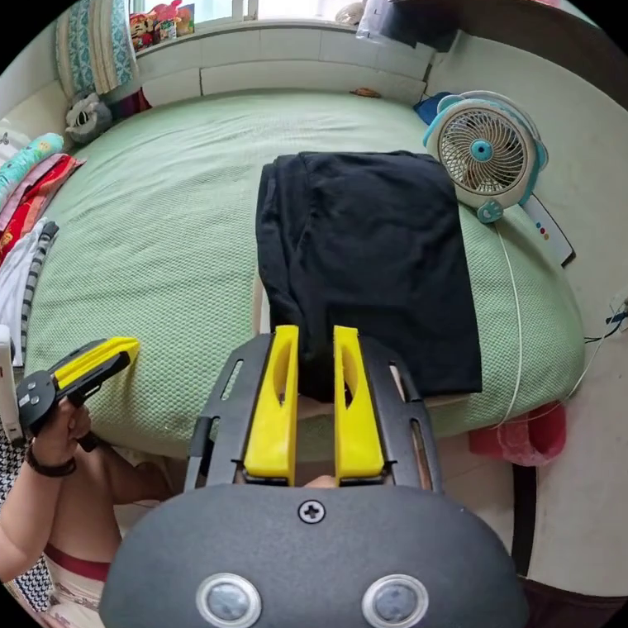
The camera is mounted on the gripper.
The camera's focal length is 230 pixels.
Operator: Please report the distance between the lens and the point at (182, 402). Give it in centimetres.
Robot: roughly 22.2 cm
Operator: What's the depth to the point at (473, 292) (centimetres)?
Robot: roughly 30.9 cm
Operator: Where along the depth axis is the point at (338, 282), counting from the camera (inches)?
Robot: roughly 8.0 in
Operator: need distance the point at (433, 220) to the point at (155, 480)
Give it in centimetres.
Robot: roughly 81.1 cm
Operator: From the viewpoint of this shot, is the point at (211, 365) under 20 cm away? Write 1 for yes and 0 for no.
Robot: 0
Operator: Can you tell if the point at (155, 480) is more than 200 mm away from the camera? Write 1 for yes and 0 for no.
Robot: 1
